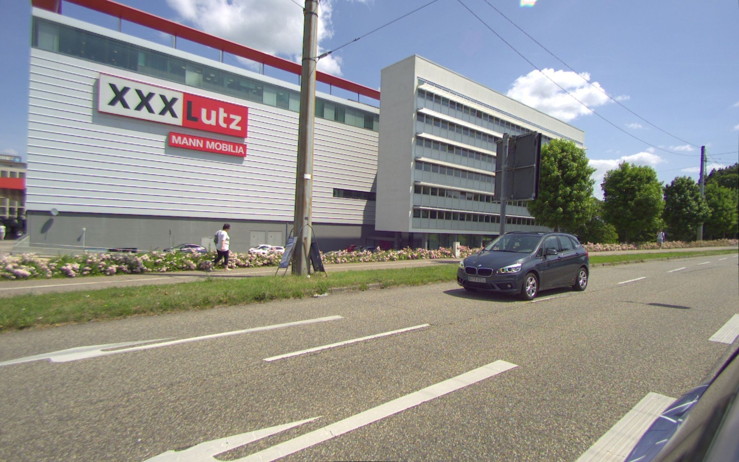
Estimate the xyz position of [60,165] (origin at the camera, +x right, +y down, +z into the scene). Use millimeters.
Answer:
(-34481, -6666, 43312)

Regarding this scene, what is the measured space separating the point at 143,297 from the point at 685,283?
14689 millimetres

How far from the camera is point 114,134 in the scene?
46464mm

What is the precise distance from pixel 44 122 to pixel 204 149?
55.6ft

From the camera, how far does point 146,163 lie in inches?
1915

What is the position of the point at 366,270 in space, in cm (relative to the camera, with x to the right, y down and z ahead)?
(6, 133, 1193)

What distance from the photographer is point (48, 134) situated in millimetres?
42599

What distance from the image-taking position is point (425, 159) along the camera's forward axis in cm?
5620

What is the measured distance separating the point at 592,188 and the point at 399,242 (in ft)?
166

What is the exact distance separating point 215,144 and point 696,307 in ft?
180

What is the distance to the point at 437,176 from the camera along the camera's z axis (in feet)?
191

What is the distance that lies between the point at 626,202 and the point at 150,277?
38.7m

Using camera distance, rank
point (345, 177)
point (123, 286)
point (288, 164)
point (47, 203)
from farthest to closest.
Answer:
point (345, 177), point (288, 164), point (47, 203), point (123, 286)

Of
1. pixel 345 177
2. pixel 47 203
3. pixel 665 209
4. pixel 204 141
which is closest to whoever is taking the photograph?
pixel 665 209

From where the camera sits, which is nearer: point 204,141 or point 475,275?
point 475,275

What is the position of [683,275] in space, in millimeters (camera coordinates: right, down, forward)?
(11488, 1704, 13767)

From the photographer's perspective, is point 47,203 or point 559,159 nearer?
point 559,159

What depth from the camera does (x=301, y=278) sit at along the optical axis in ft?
32.1

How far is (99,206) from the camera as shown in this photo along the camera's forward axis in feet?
150

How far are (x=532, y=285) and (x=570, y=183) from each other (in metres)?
24.2

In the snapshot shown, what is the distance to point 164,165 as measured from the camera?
164 ft

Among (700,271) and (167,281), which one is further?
(700,271)

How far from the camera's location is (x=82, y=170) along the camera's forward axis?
44609mm
